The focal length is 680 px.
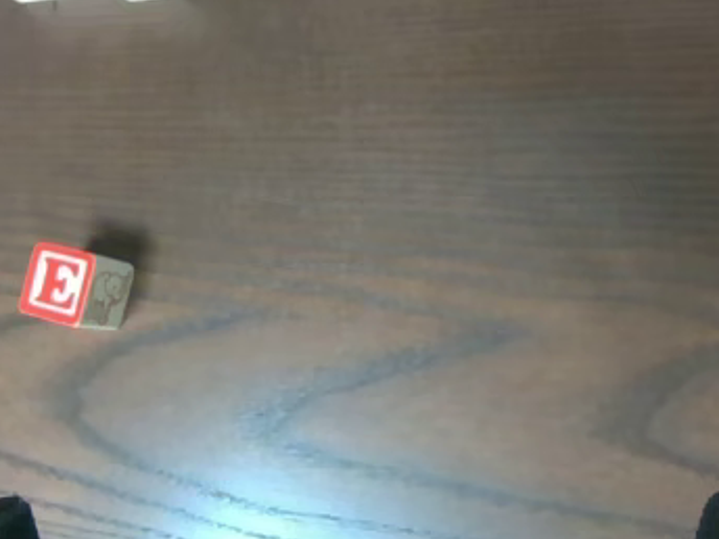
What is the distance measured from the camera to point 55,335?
305 millimetres

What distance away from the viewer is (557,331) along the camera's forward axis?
0.844ft

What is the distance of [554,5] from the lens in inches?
10.76

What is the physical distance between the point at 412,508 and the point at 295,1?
219 millimetres

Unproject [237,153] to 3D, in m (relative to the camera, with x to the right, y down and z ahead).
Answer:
(-0.053, -0.050, 0.297)

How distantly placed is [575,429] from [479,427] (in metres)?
0.036

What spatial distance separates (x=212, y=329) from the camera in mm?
288

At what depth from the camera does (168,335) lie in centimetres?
29.3

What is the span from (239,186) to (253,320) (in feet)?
0.191

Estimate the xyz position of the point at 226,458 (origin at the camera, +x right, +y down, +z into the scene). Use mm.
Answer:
(-55, 79, 280)

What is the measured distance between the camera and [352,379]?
0.894 ft

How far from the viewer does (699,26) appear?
0.260 metres

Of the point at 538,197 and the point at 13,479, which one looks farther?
the point at 13,479

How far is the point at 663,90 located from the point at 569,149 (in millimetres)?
40

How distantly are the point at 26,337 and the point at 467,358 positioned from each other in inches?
7.87

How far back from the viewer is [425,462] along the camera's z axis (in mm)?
261

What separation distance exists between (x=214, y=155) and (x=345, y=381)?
114mm

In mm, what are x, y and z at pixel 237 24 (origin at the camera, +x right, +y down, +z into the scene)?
(-54, -108, 305)

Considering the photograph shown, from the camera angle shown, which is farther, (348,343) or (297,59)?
(297,59)

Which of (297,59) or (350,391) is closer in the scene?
(350,391)

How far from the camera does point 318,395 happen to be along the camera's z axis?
27.4cm
